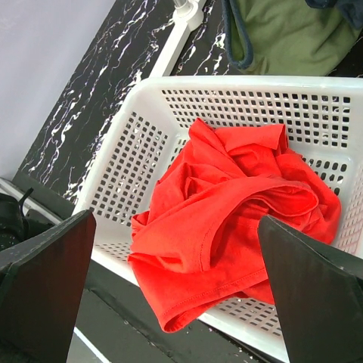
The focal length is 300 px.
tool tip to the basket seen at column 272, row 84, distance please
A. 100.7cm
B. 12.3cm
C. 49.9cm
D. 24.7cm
D. 24.7cm
